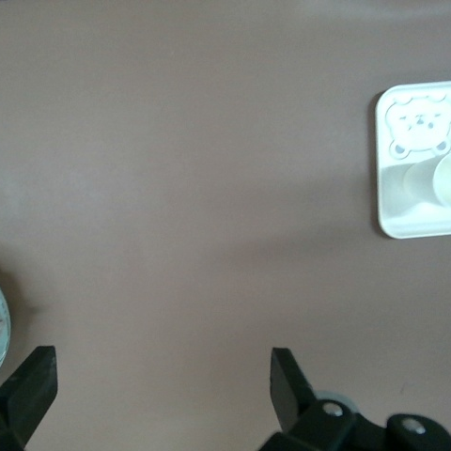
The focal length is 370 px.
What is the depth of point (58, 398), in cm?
57.7
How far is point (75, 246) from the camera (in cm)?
55.2
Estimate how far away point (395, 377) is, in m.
0.575
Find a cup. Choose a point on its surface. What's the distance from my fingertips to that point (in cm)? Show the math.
Where the fingertips would meet: at (163, 367), depth ≈ 16.4 cm
Cup: at (449, 180), depth ≈ 46.7 cm
Forward = object depth − fingertip depth = 46.7 − 16.4 = 30.3 cm
Right of the fingertips ≈ 35.1 cm
Down from the fingertips ≈ -12.5 cm
Total distance = √(forward² + right² + down²) = √(30.3² + 35.1² + (-12.5)²) = 48.0 cm
